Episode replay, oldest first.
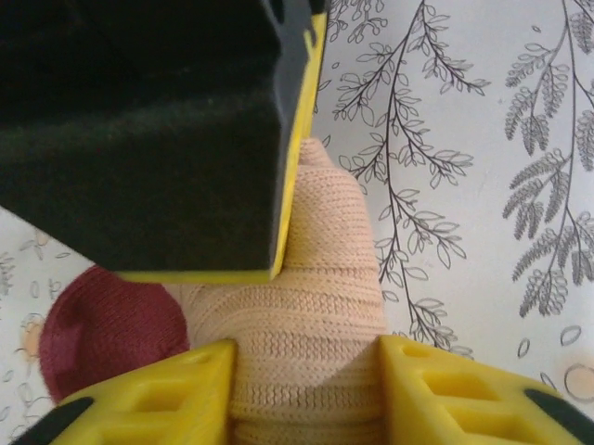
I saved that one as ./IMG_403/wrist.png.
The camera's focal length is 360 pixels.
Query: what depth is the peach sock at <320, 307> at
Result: 3.3 inches.
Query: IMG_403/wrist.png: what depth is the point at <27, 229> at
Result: 7.2 inches.
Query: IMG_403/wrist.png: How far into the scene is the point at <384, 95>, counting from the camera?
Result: 5.2 inches.
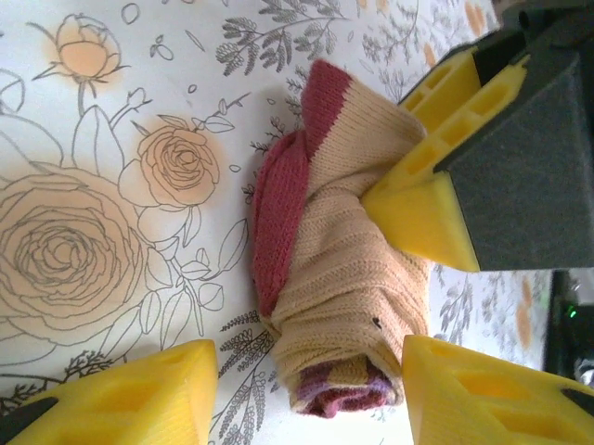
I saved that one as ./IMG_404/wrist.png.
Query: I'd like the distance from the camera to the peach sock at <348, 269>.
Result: 4.1 inches.
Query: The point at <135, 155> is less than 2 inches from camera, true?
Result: No.
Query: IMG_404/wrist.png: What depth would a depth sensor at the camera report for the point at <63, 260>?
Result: 3.4 inches.
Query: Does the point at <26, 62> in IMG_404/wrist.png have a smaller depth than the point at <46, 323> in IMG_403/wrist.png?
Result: Yes.
